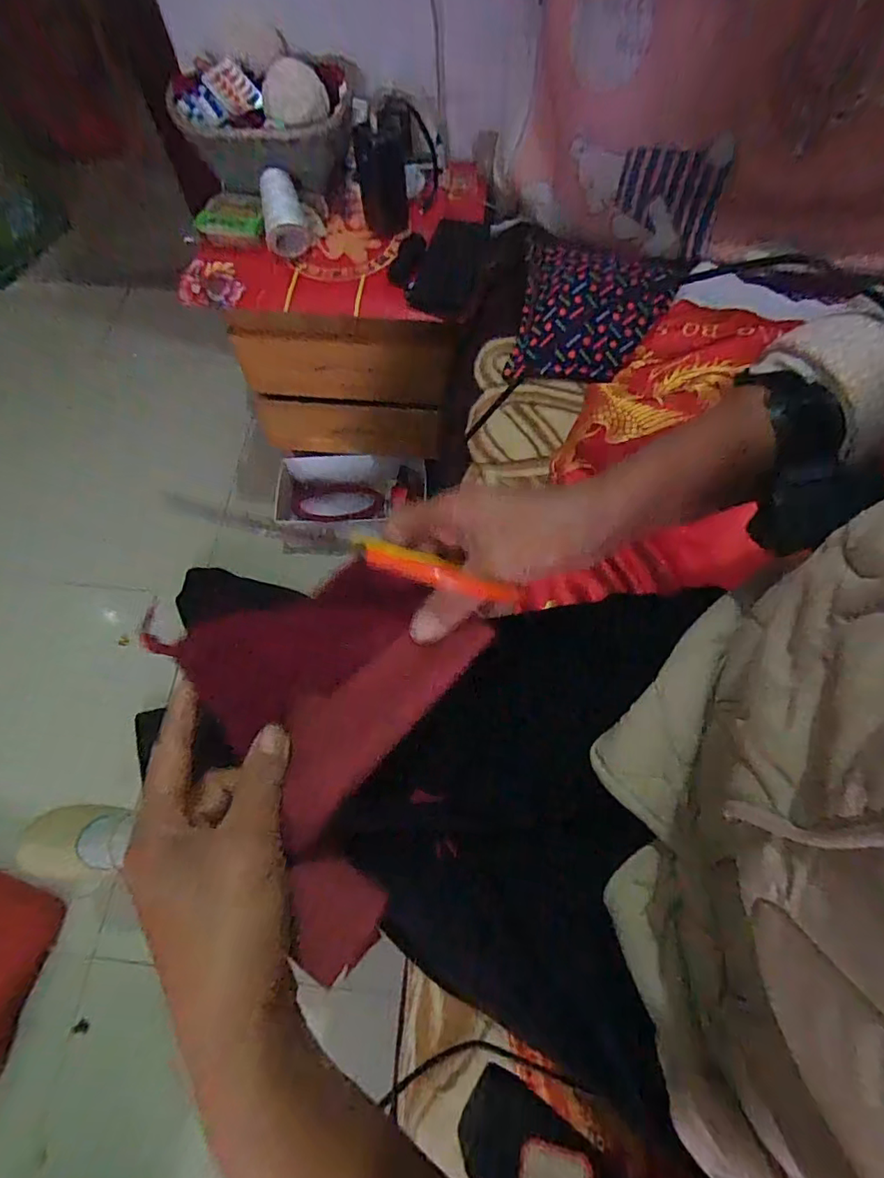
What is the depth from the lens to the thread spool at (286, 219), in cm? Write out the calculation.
Edges: (278, 168), (291, 260)
True span across the line of sight ≈ 13.5 cm
Span in pixels = √((291 − 278)² + (260 − 168)²) = 93 px
Focal length ≈ 560 px
Distance from the camera = focal length × true span ÷ span in pixels = 560 × 13.5 ÷ 93 = 81.3 cm
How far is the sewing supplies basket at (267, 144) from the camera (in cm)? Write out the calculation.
Edges: (171, 117), (351, 109)
True span across the line of sight ≈ 26.3 cm
Span in pixels = √((351 − 171)² + (117 − 109)²) = 180 px
Distance from the camera = focal length × true span ÷ span in pixels = 560 × 26.3 ÷ 180 = 81.8 cm
